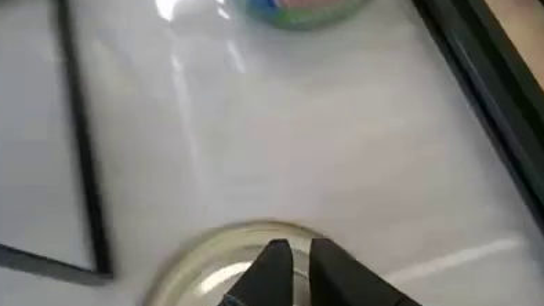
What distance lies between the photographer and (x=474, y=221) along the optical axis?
191 mm

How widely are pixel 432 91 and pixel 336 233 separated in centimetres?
8.5

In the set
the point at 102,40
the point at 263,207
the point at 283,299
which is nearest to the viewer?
the point at 283,299

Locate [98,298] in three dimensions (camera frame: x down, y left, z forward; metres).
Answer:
(0.068, 0.081, 0.203)

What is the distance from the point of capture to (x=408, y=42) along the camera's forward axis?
0.235m

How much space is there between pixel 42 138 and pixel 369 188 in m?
0.180

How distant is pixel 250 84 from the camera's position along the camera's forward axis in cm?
24.0

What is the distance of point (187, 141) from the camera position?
0.231 metres

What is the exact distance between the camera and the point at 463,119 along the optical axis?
21.2cm

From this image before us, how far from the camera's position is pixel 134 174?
0.748 feet

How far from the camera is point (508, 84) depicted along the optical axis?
20.3 cm

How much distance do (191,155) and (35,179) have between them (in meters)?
0.088

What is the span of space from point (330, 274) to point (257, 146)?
5.65 inches

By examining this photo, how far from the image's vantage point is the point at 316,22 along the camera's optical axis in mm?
238

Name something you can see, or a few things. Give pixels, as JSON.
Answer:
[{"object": "gold-topped tin", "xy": [188, 284]}]

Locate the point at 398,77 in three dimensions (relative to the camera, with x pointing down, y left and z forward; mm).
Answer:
(-37, -63, 227)

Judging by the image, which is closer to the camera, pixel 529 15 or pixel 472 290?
pixel 472 290

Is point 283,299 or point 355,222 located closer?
point 283,299
